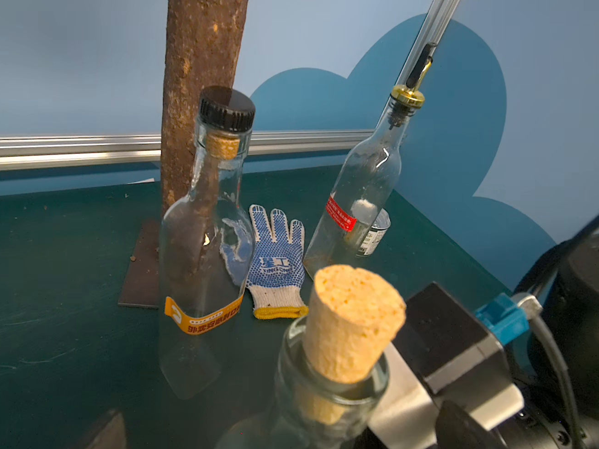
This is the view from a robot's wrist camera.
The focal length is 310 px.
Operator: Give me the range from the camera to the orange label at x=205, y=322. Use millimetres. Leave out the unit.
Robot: 216
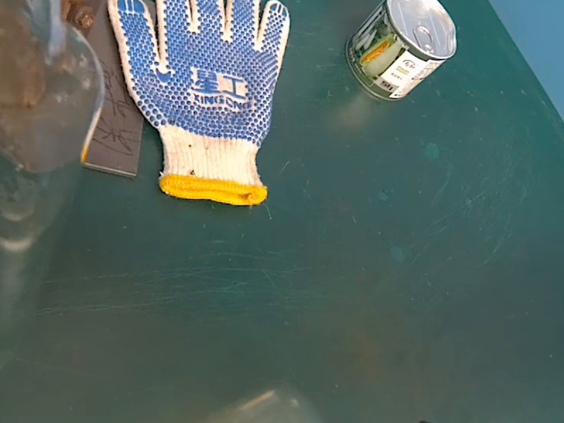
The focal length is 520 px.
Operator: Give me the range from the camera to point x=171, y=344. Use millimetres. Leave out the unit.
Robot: 299
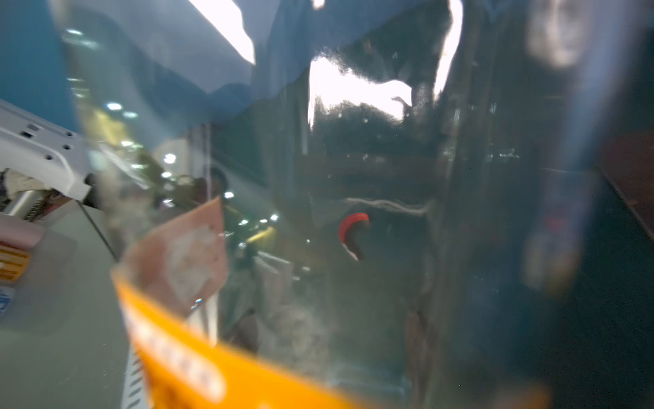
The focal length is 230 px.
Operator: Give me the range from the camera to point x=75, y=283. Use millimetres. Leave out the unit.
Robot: 453
